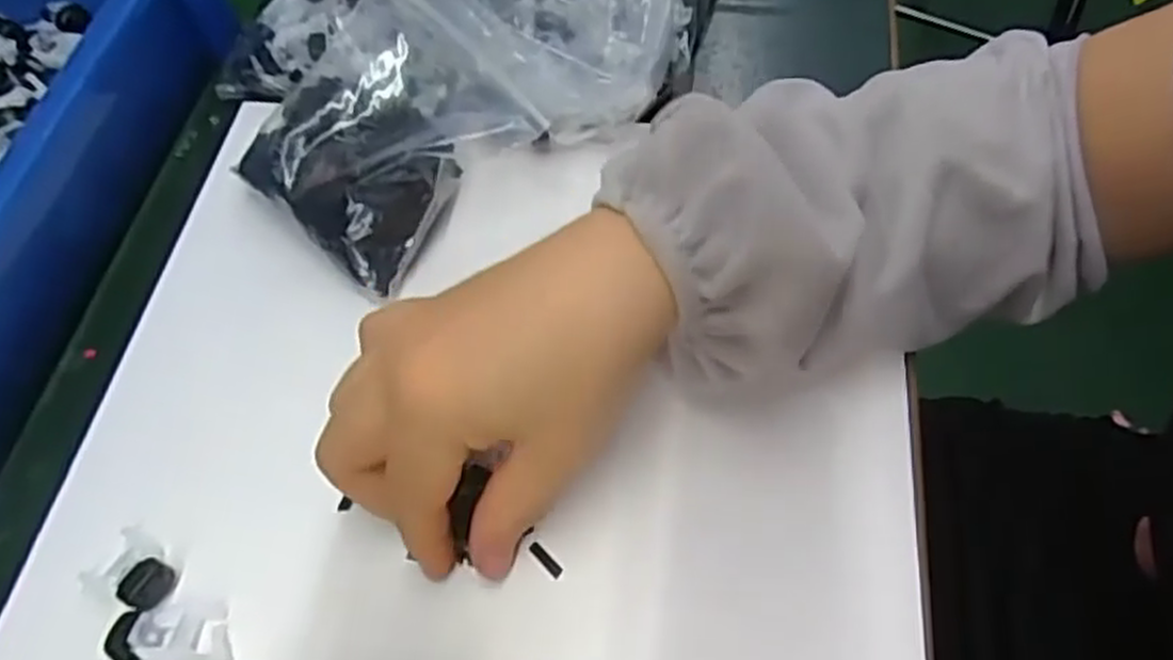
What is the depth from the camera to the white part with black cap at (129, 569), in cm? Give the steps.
Opposite edges: (153, 536), (96, 596)
Physical size parallel to the image plane ≈ 2.8 cm
Size in pixels = sqrt((153 - 96)^2 + (596 - 536)^2) = 83 px
Focal length ≈ 820 px
Distance = focal length * physical size / size in pixels = 820 * 2.8 / 83 = 27.7 cm
